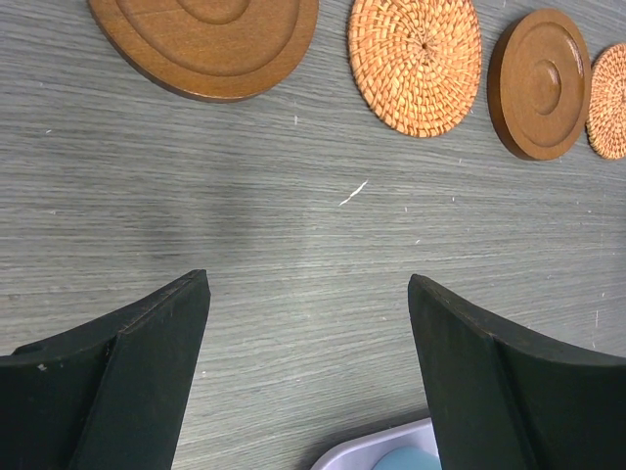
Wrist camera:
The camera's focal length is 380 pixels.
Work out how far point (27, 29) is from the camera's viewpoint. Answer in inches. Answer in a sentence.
From the viewpoint of this photo, point (27, 29) is 6.2 inches away.
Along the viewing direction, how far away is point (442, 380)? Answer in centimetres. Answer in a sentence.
Relative to the camera, point (442, 380) sits at a depth of 10.9 centimetres.
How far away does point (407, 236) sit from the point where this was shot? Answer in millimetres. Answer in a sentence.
Point (407, 236) lies at roughly 257 millimetres from the camera.
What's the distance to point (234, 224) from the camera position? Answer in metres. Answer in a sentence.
Looking through the camera, point (234, 224) is about 0.204 metres away.
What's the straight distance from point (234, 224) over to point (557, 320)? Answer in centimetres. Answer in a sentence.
The 3D distance between point (234, 224) and point (557, 320) comes to 31.1 centimetres.
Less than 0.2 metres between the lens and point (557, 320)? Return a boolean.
False
